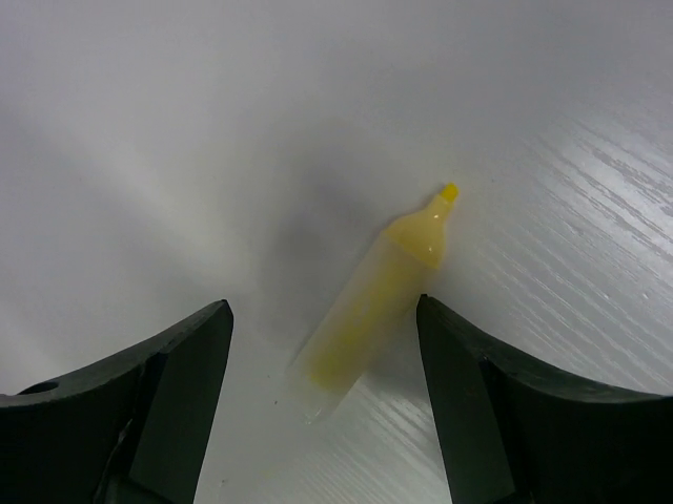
[request] Range to the yellow marker pen near x=384, y=288?
[A] 15.0cm [B] 10.0cm
[reply] A
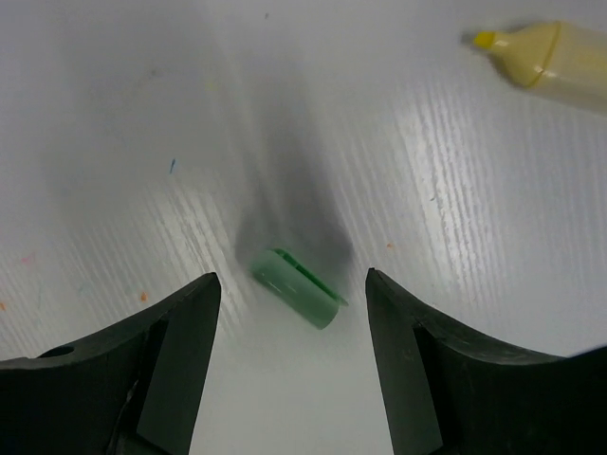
[request] Range to the green marker near x=275, y=267?
[A] 7.8cm [B] 15.3cm
[reply] B
